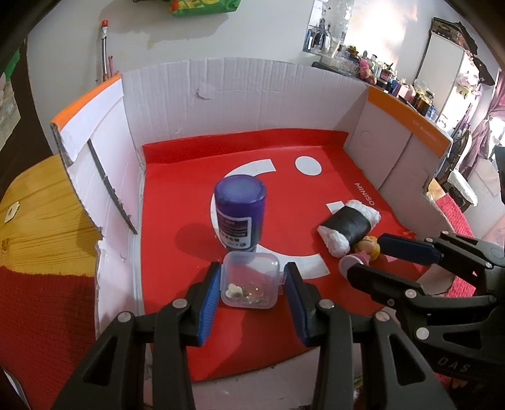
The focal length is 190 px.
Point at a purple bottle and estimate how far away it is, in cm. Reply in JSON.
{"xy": [239, 195], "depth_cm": 9.3}
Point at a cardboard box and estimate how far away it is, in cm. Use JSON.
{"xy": [216, 96], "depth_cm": 15.4}
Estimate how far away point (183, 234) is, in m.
0.142
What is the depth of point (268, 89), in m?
0.163
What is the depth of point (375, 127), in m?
0.186
